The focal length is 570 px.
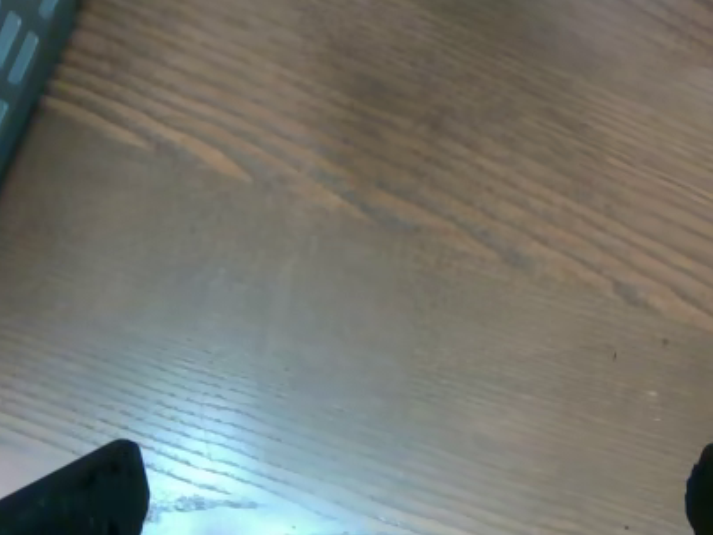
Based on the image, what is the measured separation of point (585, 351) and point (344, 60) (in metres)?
0.24

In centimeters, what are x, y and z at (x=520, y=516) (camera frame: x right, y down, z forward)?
(10.6, 16.1, 35.8)

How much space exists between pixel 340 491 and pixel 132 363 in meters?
0.14

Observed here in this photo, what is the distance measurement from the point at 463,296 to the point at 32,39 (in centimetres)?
26.9

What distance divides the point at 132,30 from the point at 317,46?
108mm

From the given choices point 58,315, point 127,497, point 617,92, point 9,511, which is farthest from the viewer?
point 617,92

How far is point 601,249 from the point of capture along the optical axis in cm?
36.6

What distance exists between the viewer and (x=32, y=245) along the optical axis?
0.34 meters

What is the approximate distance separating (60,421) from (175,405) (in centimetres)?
6.3

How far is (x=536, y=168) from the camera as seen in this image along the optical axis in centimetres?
36.5

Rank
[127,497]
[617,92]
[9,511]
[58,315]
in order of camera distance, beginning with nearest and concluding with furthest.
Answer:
[9,511] → [127,497] → [58,315] → [617,92]

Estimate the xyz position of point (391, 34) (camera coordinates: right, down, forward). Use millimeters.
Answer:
(23, -148, 362)

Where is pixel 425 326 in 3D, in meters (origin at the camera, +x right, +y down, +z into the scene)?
(0.044, 0.037, 0.358)

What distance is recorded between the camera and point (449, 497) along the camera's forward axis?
1.166 ft

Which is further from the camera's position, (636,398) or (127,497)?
(636,398)

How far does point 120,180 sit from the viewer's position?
0.35m

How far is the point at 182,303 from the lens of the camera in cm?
34.9

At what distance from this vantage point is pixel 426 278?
1.177 feet

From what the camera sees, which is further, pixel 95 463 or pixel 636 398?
pixel 636 398

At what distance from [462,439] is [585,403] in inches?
3.38

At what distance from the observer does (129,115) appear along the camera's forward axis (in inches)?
13.82

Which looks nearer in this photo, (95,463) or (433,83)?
(95,463)

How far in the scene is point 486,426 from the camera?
14.10 inches
